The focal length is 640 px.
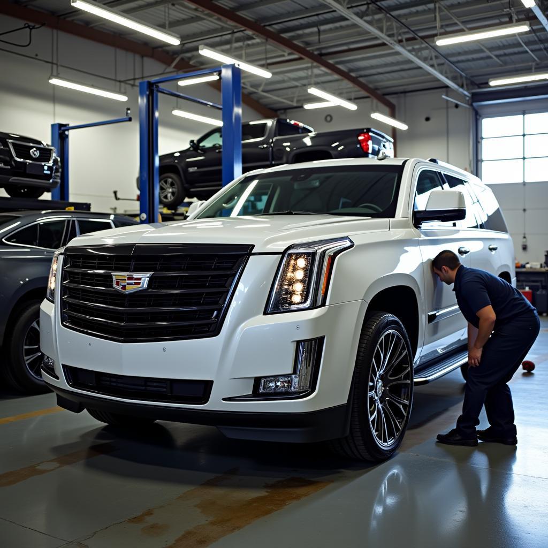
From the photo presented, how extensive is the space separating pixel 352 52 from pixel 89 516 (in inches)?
747

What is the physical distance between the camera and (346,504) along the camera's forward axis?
306 cm

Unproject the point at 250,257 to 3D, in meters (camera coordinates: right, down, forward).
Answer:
(-0.12, -0.08, 3.17)

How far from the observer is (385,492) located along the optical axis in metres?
3.24

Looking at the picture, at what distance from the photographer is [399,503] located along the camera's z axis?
3084 mm

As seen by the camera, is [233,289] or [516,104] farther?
[516,104]

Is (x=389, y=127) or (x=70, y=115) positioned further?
(x=389, y=127)

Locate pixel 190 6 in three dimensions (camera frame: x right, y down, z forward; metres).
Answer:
(-2.21, -7.05, 16.89)

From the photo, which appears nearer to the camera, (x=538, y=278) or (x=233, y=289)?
(x=233, y=289)

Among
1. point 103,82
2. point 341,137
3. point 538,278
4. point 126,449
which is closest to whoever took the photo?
point 126,449

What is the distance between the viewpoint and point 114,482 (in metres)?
3.41

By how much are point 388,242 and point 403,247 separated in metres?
0.22

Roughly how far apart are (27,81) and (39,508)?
17448 millimetres

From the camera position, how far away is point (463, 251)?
5000 millimetres

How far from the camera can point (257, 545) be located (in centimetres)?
263

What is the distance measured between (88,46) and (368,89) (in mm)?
10186

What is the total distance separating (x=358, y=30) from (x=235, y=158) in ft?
35.5

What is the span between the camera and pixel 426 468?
11.9 feet

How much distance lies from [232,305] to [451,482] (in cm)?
151

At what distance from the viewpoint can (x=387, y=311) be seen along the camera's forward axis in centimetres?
414

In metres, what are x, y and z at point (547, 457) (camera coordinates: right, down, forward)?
(1.64, 1.10, 3.85)

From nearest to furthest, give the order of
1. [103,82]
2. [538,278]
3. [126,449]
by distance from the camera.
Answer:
[126,449] → [538,278] → [103,82]

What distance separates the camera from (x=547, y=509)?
3.03 m
